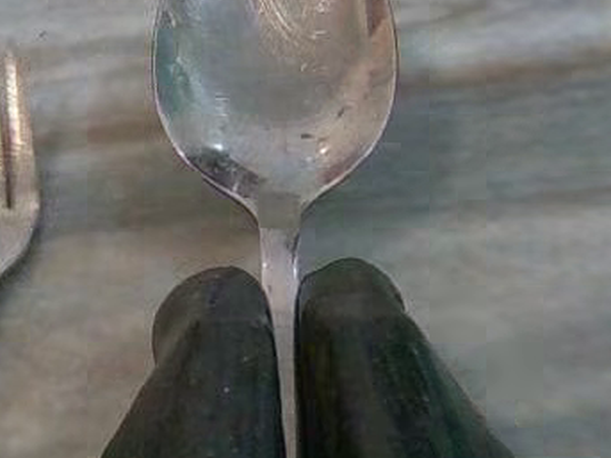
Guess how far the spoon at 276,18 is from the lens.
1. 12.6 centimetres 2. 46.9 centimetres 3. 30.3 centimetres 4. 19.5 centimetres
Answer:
1. 12.6 centimetres
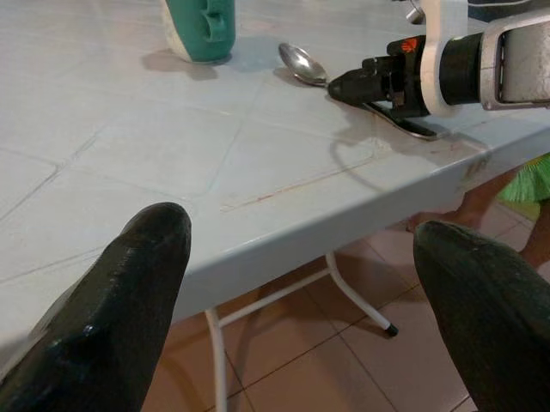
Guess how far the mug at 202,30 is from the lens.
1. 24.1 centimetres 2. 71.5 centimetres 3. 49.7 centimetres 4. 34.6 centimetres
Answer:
4. 34.6 centimetres
